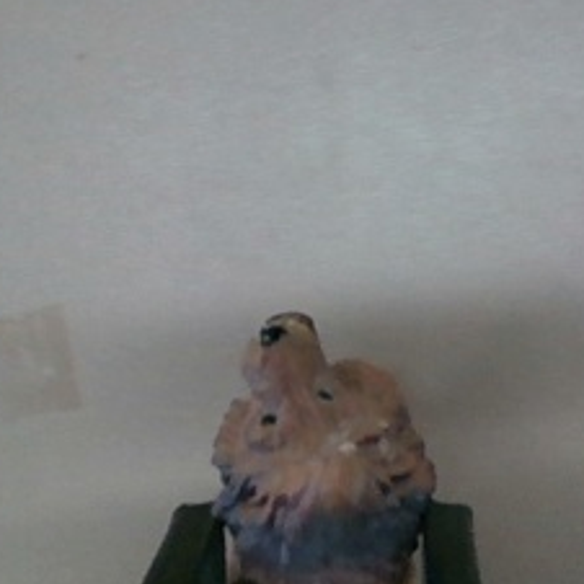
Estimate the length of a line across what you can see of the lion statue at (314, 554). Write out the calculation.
Physical size: about 2.7 cm
Edge pixels: (228, 554), (414, 554)
Apparent size = 414 - 228 = 186 px
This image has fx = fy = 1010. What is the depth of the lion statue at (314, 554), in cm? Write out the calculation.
Depth = focal length * physical size / apparent size = 1010 * 2.7 / 186 = 14.7 cm
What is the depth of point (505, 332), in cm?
27.3
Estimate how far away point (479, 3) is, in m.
0.28
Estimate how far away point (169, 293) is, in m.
0.28
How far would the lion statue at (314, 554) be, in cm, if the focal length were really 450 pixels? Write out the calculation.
Depth = focal length * physical size / apparent size = 450 * 2.7 / 186 = 6.5 cm
